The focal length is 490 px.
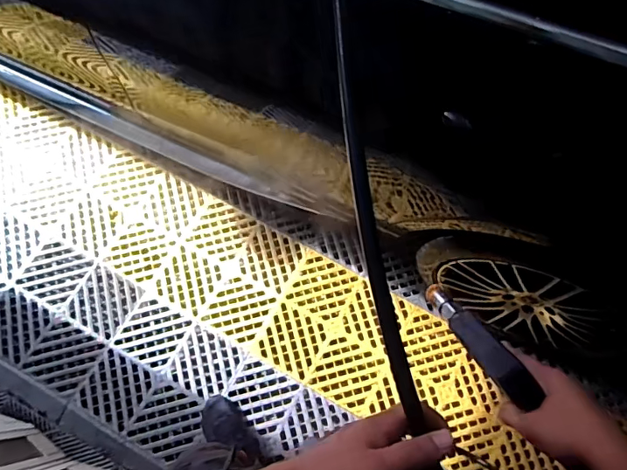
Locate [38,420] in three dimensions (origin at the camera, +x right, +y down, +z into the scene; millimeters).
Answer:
(-849, 574, 1498)

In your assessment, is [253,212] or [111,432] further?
[253,212]

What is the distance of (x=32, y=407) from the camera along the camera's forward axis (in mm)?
1527

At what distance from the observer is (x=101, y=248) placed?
5.585 ft

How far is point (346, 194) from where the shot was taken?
64.70 inches

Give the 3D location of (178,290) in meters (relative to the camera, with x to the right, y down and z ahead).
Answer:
(-0.463, 0.191, 1.668)

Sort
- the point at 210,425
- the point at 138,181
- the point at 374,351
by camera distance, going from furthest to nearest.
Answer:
the point at 138,181
the point at 374,351
the point at 210,425

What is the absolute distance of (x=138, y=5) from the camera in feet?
5.057

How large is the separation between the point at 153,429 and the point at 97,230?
0.706 m

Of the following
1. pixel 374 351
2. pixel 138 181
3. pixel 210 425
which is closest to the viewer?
pixel 210 425

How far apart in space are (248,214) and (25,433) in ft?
3.066

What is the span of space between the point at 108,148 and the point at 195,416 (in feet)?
3.356

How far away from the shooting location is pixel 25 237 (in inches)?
67.89

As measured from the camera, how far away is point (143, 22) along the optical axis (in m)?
1.582

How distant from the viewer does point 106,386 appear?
5.075ft

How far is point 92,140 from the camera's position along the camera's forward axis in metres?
1.838

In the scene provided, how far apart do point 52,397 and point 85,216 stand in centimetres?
61.3

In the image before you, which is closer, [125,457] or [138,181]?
[125,457]

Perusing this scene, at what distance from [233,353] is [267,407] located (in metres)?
0.203

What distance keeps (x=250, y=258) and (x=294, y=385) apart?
455 millimetres

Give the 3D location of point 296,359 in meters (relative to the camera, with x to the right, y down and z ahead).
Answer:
(-0.058, 0.408, 1.593)

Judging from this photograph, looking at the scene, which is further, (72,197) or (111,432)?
(72,197)

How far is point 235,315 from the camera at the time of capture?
5.357 feet
